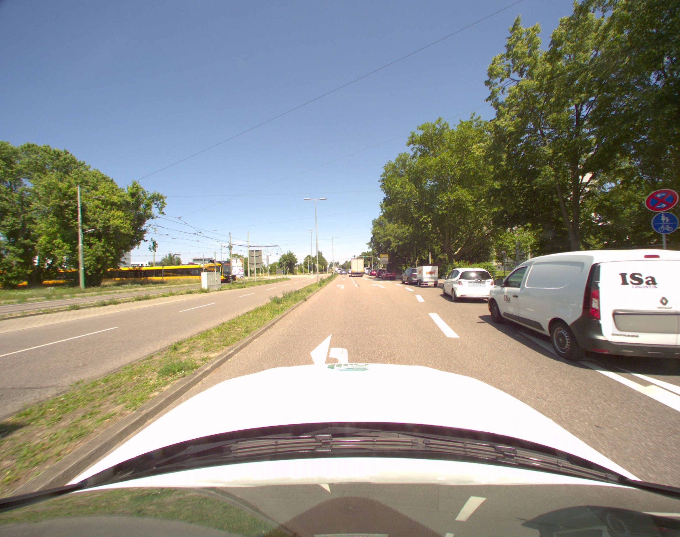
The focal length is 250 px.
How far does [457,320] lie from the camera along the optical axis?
7.34 m

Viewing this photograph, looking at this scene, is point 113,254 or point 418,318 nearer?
point 418,318

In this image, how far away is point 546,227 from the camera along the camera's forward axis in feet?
53.6

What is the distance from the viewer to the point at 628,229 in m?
33.1

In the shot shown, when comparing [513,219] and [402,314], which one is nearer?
[402,314]

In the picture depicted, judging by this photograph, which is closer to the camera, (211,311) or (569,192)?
(211,311)

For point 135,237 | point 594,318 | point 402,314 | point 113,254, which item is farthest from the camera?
point 135,237

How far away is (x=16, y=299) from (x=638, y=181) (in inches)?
1554

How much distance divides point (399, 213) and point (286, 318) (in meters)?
26.5

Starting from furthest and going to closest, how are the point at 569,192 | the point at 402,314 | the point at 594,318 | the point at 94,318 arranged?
1. the point at 569,192
2. the point at 94,318
3. the point at 402,314
4. the point at 594,318

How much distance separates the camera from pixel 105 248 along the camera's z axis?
27.9 m

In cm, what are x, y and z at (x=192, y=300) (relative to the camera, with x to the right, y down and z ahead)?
(-968, 210, 1614)

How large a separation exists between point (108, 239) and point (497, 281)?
37919mm

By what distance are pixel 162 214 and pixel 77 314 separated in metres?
28.8

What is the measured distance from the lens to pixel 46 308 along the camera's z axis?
1321 centimetres

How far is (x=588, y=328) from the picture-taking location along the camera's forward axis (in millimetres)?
3759

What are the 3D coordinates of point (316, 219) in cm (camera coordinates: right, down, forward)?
(-290, -480, 2594)

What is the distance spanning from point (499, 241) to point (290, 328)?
87.4 ft

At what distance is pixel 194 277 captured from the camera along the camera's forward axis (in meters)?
48.0

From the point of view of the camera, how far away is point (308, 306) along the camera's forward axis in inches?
421

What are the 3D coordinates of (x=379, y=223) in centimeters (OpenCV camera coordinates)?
(860, -1070, 6273)

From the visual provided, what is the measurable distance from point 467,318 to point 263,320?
6.05 m

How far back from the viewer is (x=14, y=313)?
38.5 feet
